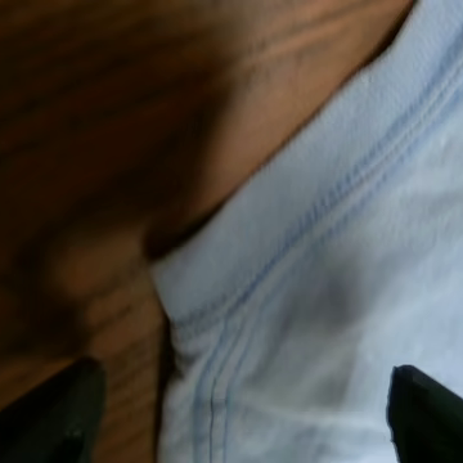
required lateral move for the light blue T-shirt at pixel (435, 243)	Right.
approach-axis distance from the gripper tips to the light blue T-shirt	0.030 m.
